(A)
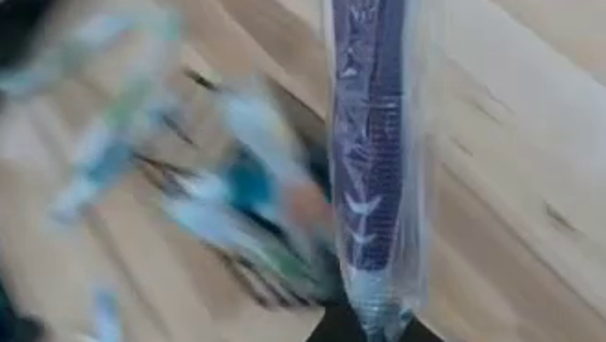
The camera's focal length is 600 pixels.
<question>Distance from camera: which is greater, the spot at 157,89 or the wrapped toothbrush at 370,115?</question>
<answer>spot at 157,89</answer>
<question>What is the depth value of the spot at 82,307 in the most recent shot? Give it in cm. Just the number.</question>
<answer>55.3</answer>
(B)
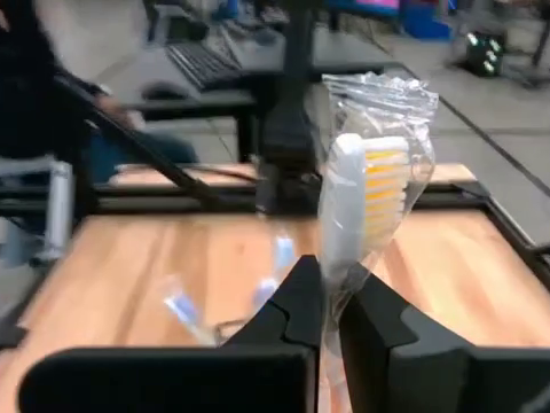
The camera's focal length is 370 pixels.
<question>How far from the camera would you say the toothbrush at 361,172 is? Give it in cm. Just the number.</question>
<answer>7.8</answer>
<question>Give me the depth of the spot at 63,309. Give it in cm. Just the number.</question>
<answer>50.4</answer>
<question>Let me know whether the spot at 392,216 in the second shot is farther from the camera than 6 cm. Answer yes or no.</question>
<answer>yes</answer>
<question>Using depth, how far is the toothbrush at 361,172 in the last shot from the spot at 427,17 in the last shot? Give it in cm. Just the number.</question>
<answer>656.4</answer>
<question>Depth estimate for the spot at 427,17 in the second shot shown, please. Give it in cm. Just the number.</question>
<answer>551.9</answer>
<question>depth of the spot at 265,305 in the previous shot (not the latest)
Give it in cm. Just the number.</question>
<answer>44.9</answer>
